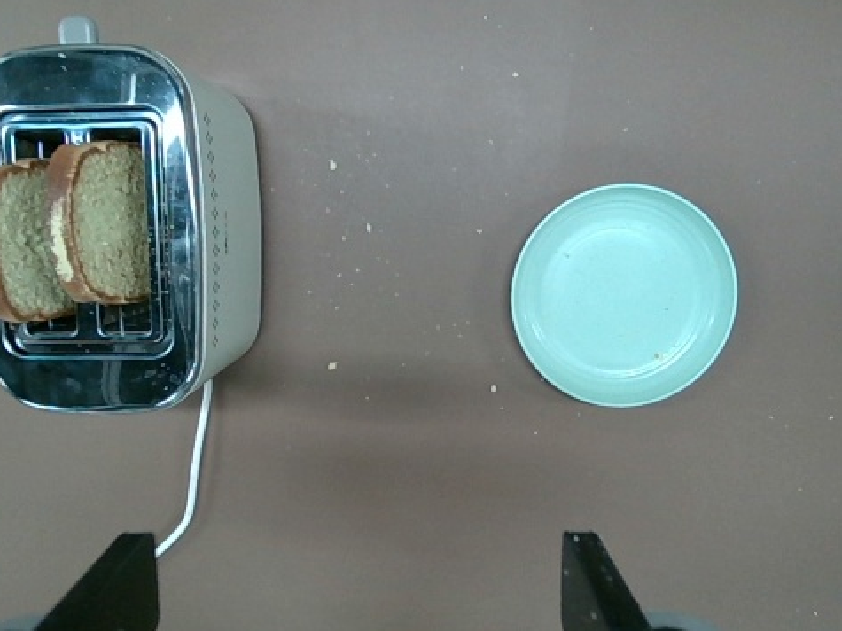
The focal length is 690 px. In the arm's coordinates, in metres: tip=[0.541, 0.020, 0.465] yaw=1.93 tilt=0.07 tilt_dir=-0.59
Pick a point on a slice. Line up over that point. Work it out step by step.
Slice: pixel (98, 185)
Where the gripper would land: (423, 286)
Gap right in the image ≈ -0.198 m
Gap up in the image ≈ 0.093 m
Image right, in the arm's axes = (cos(yaw), sin(yaw)) = (cos(1.93), sin(1.93)) = (-0.352, 0.936)
Image up, in the arm's axes = (-sin(yaw), cos(yaw)) = (-0.936, -0.352)
Move = gap right × image right + gap up × image up = -0.198 × (-0.352, 0.936) + 0.093 × (-0.936, -0.352) = (-0.017, -0.218) m
Goal = tip + move = (0.541, 0.020) + (-0.017, -0.218) = (0.524, -0.198) m
Distance to move = √((-0.017)² + (-0.218)²) = 0.219 m
Lined up already (within 0.02 m)? 0.219 ≥ 0.02, so no
